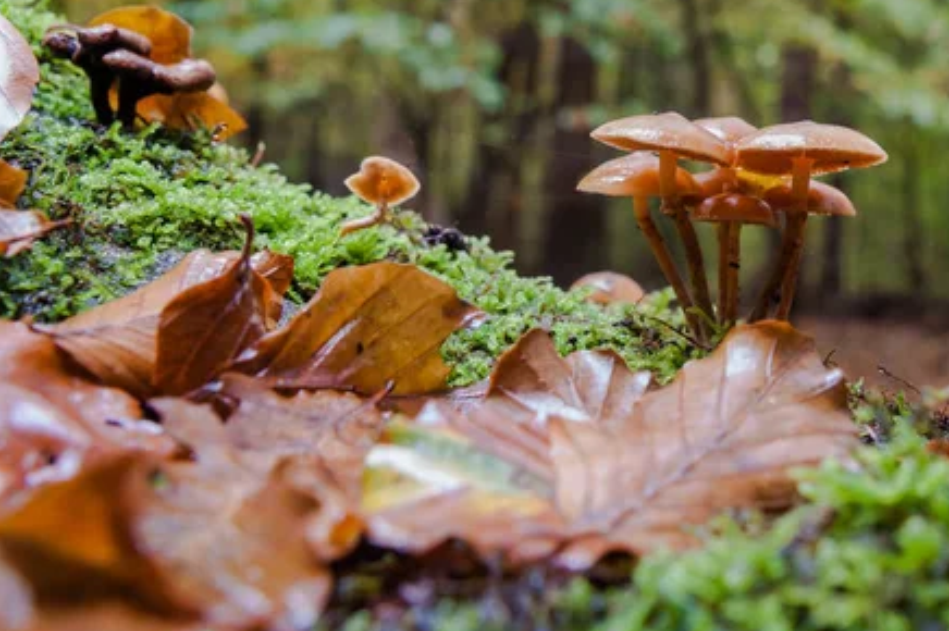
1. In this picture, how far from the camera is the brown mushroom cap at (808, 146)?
8.5 inches
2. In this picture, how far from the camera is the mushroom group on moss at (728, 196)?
9.4 inches
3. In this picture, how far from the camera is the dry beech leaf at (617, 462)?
6.3 inches
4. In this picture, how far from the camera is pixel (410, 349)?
7.8 inches
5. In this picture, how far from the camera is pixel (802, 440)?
6.5 inches
